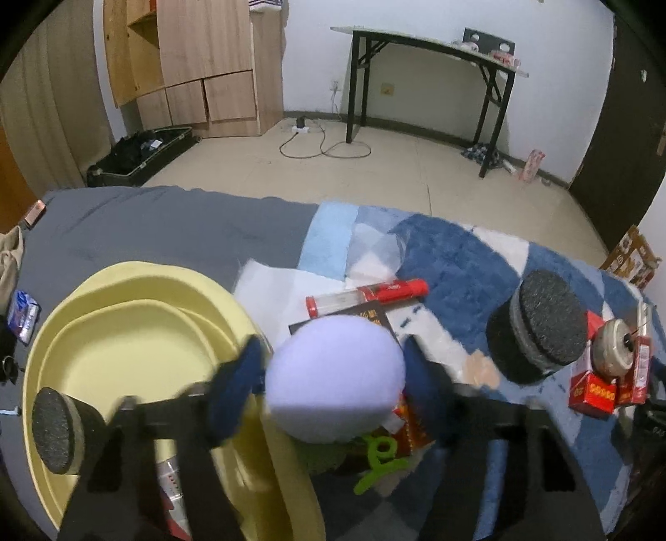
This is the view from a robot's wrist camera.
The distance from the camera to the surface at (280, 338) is 16 cm.
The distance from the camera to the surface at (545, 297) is 12 cm.
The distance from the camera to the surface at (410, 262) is 20 cm.
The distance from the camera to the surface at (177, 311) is 14 cm.
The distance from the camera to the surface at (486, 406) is 6 cm.
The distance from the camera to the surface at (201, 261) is 20 cm.
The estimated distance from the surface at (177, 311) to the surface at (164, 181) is 141 cm.
